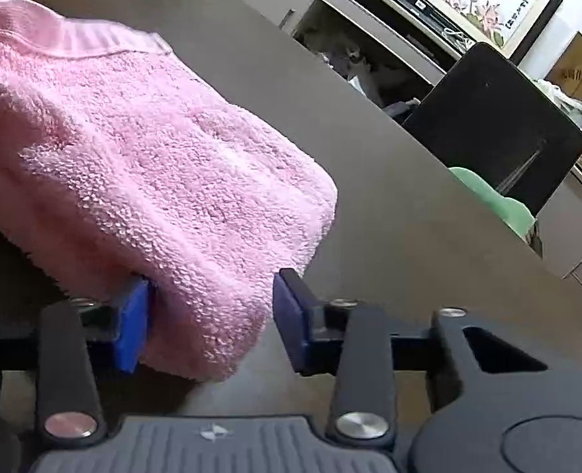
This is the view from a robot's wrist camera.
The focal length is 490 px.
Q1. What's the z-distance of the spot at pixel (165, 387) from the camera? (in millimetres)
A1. 174 millimeters

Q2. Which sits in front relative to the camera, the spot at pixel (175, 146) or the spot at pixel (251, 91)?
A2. The spot at pixel (175, 146)

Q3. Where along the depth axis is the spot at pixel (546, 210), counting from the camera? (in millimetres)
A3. 1513 millimeters

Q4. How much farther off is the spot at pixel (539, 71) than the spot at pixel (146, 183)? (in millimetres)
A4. 1661 millimeters

